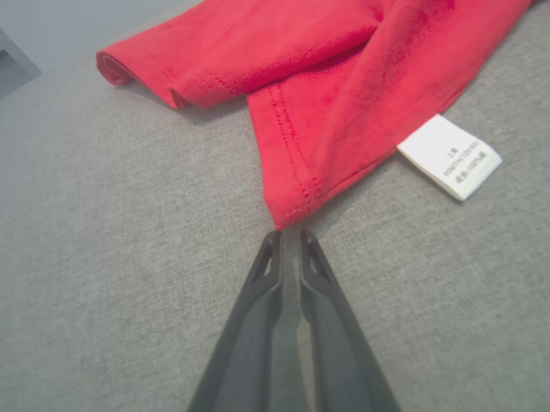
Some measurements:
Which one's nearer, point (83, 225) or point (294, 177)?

The nearer one is point (294, 177).

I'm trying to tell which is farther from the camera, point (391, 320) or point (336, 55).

Point (336, 55) is deeper.

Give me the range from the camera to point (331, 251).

I'd say 10.3 centimeters.

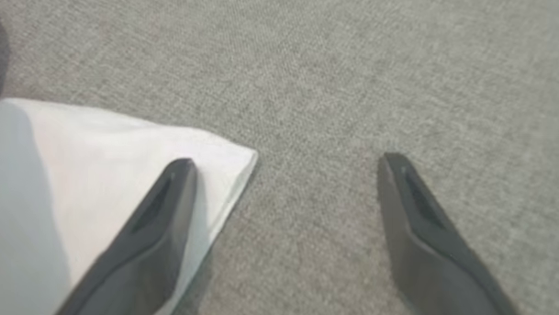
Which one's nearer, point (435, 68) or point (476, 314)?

The nearer one is point (476, 314).

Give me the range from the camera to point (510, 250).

I'd say 9.3 centimeters.

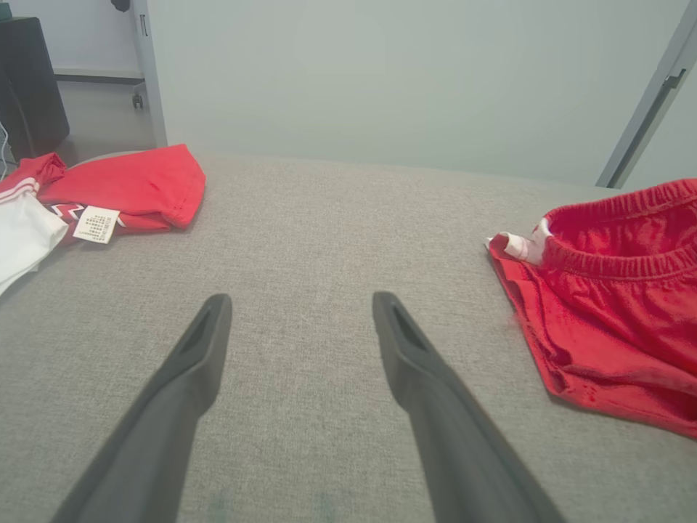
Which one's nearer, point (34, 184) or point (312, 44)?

The nearer one is point (34, 184).

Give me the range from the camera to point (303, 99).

I'd say 70.5 centimeters.

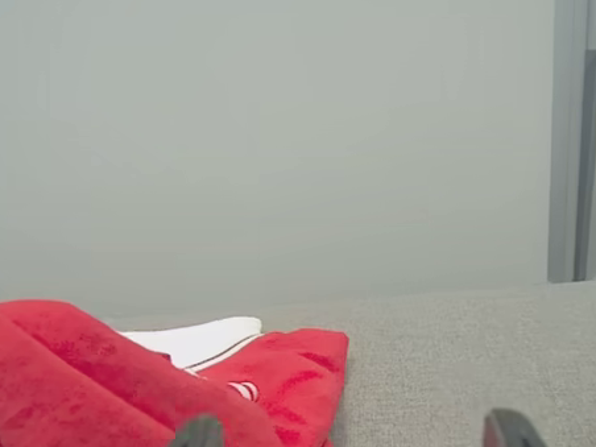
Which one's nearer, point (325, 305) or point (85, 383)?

The nearer one is point (85, 383).

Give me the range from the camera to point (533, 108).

I'd say 70.5 centimeters.

